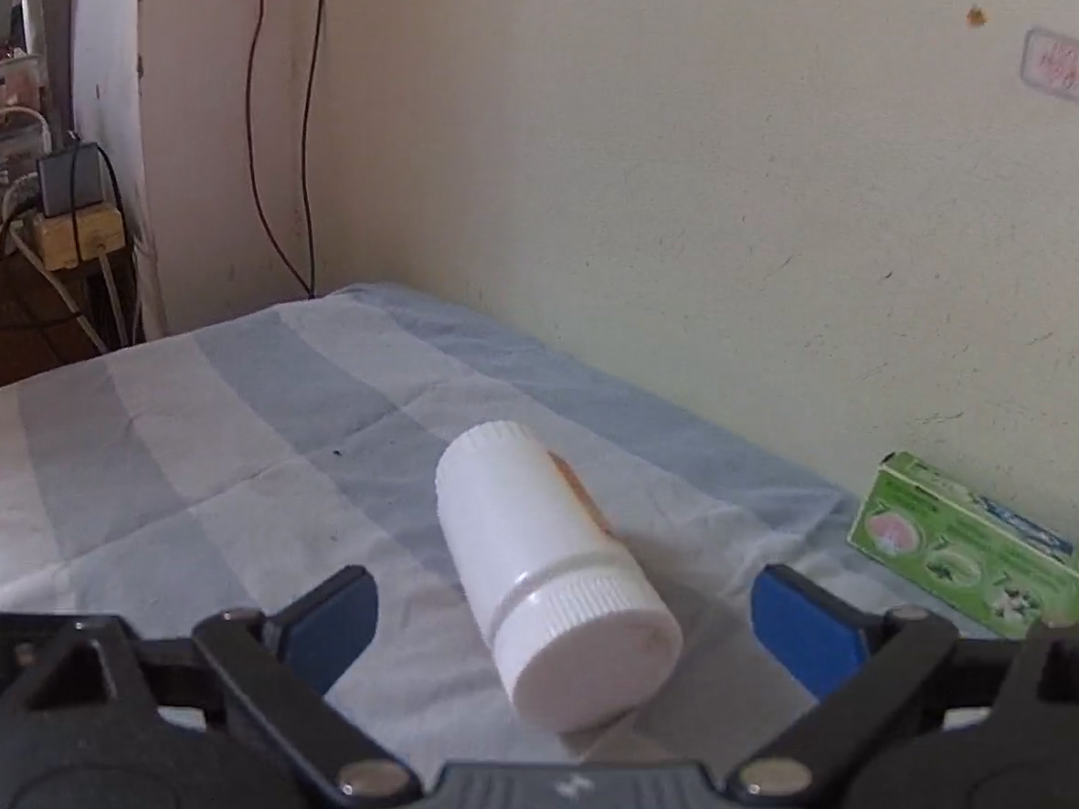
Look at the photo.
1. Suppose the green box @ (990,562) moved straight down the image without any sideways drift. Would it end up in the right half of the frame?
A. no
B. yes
B. yes
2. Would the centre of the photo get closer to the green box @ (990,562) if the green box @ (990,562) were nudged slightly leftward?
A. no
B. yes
B. yes
